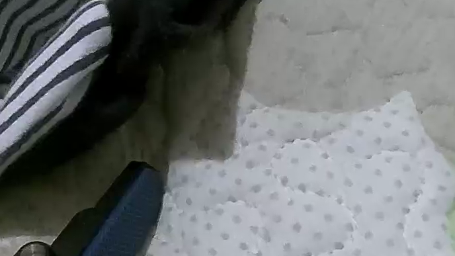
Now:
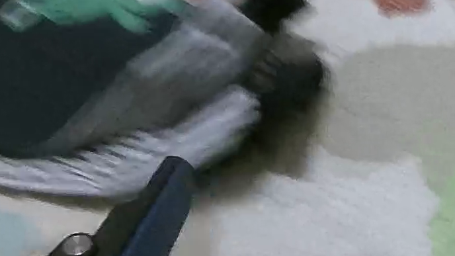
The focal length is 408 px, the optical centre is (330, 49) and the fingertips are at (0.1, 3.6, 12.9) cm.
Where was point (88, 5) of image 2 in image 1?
out of view
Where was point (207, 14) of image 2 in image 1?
out of view
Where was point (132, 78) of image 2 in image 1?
out of view
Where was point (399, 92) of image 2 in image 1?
out of view
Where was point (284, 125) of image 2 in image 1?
[188, 59]
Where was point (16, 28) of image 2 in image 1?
out of view
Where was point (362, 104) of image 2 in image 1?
[314, 10]
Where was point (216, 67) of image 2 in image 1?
out of view
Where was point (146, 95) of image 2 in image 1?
out of view
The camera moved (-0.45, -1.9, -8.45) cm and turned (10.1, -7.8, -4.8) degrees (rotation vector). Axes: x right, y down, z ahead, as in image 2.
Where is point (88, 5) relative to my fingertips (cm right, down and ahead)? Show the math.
In image 1: out of view, so can't triangulate
Depth ≈ 26.9 cm
Right of the camera ≈ -18.4 cm
Down from the camera ≈ -3.3 cm
Offset = (right, down, depth) − fingertips = (-18.4, -3.3, 26.9) − (0.1, 3.6, 12.9) = (-18.5, -6.9, 14.0) cm
Between the fingers? no
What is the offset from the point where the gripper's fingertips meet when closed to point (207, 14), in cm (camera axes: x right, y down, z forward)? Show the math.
In image 1: out of view, so can't triangulate
Depth ≈ 18.6 cm
Right of the camera ≈ -5.8 cm
Down from the camera ≈ -1.6 cm
Offset = (right, down, depth) − fingertips = (-5.8, -1.6, 18.6) − (0.1, 3.6, 12.9) = (-5.9, -5.2, 5.7) cm
Between the fingers? no
